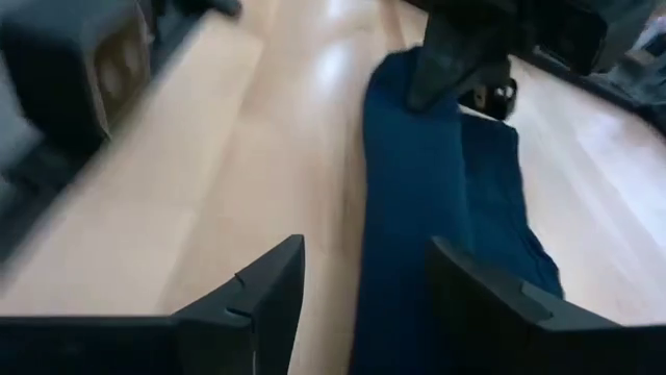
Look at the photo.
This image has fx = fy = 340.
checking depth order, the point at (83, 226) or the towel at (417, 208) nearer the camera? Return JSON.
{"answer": "point at (83, 226)"}
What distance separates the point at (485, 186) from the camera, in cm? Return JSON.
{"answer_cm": 23.8}
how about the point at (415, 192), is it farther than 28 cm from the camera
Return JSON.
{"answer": false}
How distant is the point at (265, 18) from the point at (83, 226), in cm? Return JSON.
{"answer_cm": 23.1}
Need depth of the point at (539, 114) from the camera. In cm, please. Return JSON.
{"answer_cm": 39.9}
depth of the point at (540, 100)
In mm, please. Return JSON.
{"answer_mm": 434}
